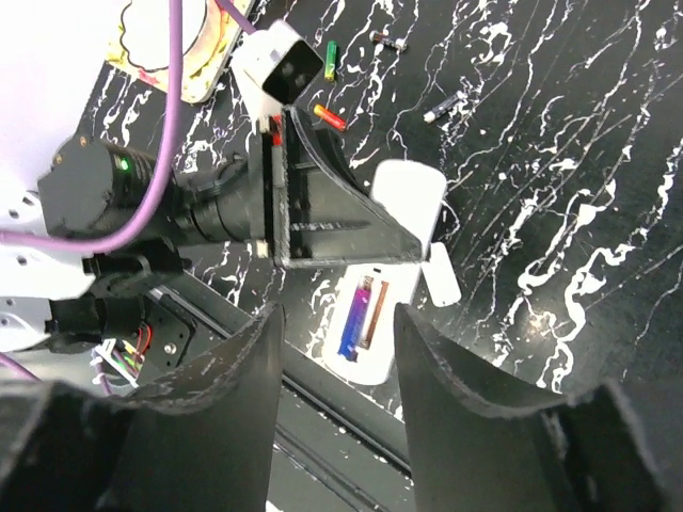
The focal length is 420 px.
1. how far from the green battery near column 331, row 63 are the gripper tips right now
40 centimetres
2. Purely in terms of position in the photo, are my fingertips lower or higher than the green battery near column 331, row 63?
lower
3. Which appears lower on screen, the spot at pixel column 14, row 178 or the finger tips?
the finger tips
